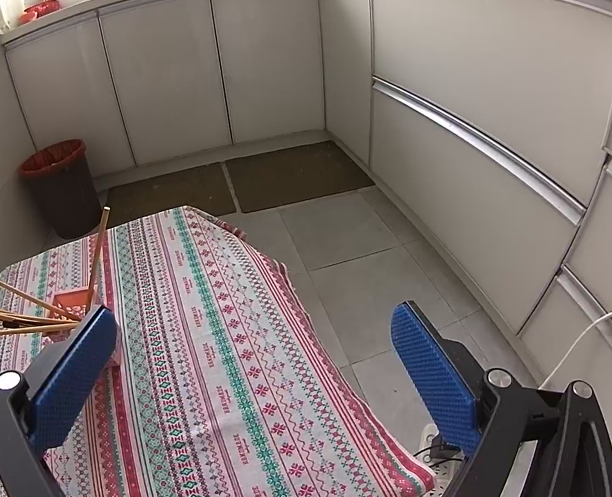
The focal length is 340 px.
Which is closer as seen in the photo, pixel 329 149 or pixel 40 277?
pixel 40 277

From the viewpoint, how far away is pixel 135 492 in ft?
0.917

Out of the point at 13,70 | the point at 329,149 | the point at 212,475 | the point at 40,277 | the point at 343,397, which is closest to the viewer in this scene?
the point at 212,475

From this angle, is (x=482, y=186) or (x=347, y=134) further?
(x=347, y=134)

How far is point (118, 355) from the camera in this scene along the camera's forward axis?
412 millimetres

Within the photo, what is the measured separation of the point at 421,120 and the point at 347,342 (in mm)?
550

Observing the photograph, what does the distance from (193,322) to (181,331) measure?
0.074ft

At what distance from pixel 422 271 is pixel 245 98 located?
87.5 centimetres

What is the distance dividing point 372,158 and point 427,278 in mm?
445

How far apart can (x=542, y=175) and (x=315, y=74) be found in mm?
991

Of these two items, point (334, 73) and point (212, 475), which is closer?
point (212, 475)

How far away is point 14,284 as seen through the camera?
0.501 metres

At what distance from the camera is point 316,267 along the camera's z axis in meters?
0.916

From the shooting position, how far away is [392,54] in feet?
2.524

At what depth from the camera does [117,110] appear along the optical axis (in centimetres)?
102.9

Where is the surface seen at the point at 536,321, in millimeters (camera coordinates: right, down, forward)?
(458, 152, 553)

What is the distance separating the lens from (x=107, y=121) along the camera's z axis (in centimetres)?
104.0

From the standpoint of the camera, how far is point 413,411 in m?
0.609

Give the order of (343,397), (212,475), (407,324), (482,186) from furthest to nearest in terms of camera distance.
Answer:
(482,186), (343,397), (212,475), (407,324)

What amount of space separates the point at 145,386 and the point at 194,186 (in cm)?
95.7

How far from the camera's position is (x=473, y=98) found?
0.576 meters

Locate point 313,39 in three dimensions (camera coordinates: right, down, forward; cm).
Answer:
(5.1, -77.2, 111.2)

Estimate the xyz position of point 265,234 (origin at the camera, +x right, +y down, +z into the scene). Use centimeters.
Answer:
(-12.1, -4.2, 102.0)
